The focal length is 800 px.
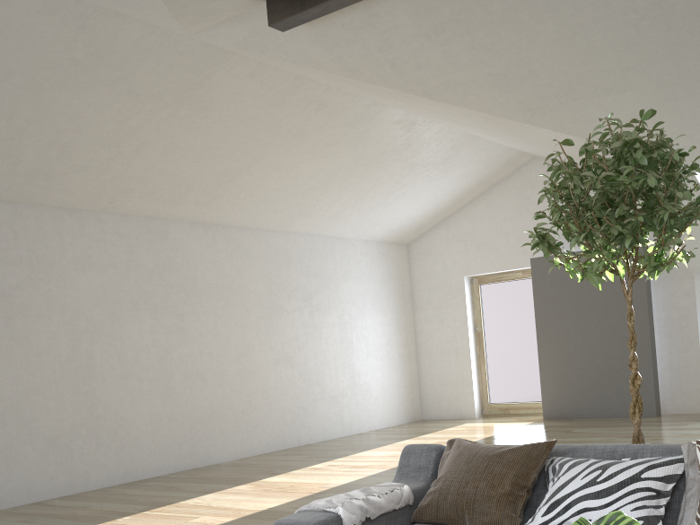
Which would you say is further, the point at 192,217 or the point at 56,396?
the point at 192,217

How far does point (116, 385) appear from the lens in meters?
8.35

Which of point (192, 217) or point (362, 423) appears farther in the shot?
point (362, 423)

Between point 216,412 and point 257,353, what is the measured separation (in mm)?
952

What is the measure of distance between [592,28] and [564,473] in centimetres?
387

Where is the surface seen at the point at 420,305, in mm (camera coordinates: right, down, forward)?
(1098, 670, 12434)

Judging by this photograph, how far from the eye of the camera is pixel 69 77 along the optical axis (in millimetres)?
6617

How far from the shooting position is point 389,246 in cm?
1226

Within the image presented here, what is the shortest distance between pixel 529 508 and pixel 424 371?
9.44 m

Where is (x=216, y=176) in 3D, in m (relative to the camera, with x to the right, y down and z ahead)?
(-1.37, -0.88, 8.71)

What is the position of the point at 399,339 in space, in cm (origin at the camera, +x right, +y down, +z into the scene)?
(76, 118, 1214)

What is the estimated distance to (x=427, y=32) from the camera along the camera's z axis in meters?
6.03

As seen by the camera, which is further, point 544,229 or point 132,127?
point 132,127

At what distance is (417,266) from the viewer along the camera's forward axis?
12494mm

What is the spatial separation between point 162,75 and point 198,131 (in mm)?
947

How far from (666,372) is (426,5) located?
629 cm

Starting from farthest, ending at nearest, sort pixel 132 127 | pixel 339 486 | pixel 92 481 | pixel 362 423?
pixel 362 423 → pixel 92 481 → pixel 132 127 → pixel 339 486

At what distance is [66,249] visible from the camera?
8.20 m

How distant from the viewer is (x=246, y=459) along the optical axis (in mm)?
9339

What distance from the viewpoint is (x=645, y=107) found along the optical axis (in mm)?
6291

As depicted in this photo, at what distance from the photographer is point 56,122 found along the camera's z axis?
7.04m

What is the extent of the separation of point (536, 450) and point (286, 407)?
7.45 meters

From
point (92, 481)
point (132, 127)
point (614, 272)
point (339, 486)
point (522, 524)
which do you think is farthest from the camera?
point (92, 481)
